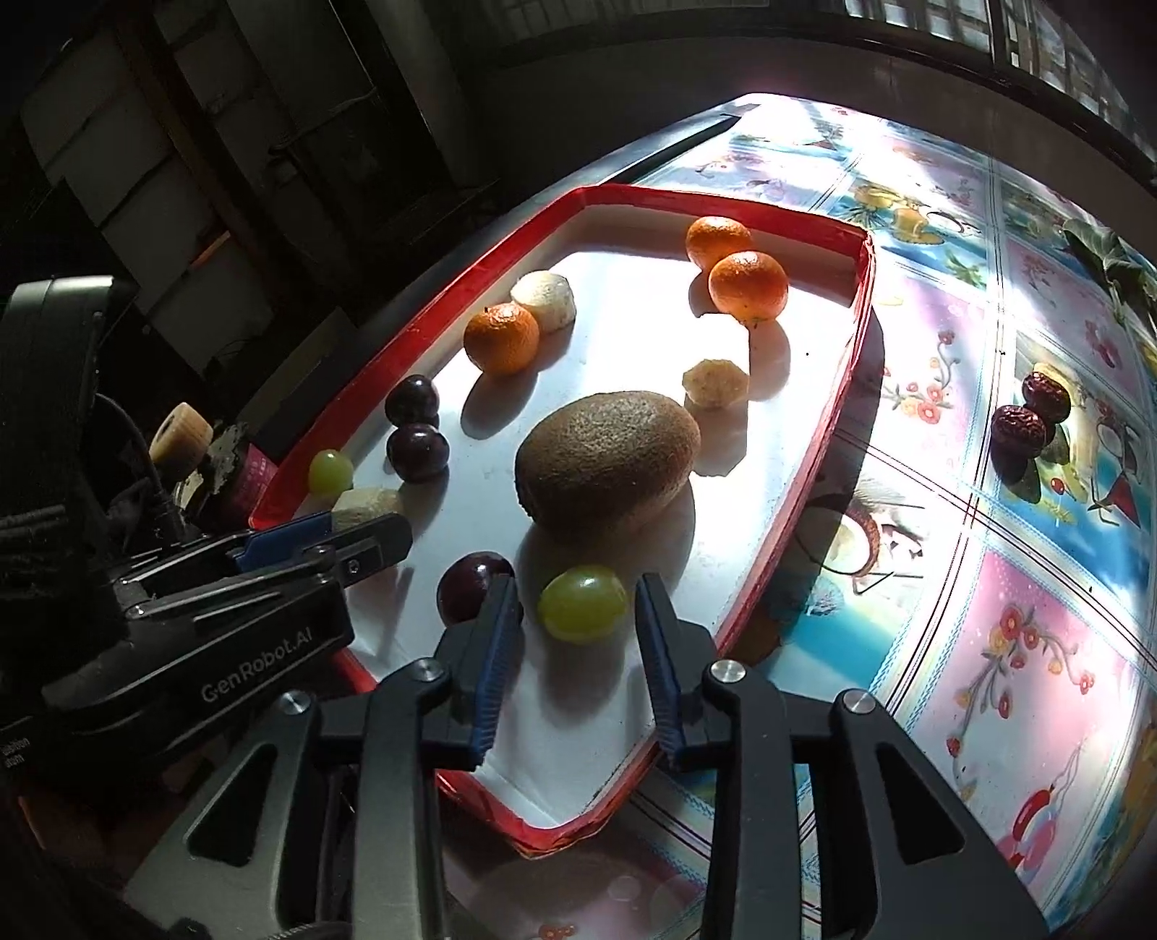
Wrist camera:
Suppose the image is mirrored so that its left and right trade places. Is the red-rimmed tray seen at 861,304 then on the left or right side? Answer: left
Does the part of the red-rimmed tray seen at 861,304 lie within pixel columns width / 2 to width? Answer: yes
